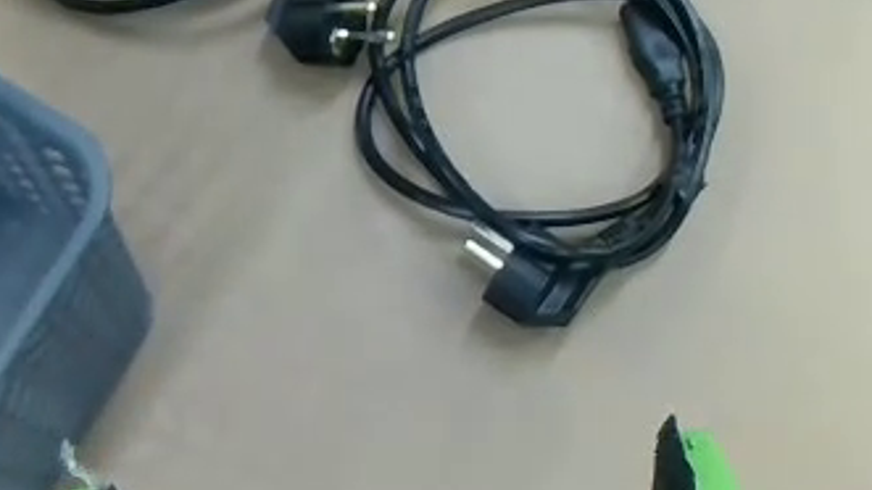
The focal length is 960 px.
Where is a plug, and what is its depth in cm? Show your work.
Position in the image: (541, 296)
Endpoints: (510, 318), (534, 256)
Apparent size = √((534 − 510)² + (318 − 256)²) = 66 px
True size ≈ 2.5 cm
Depth = focal length × true size / apparent size = 960 × 2.5 / 66 = 36.4 cm
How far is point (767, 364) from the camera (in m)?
0.38
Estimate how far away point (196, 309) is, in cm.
37.3
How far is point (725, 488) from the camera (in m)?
0.12
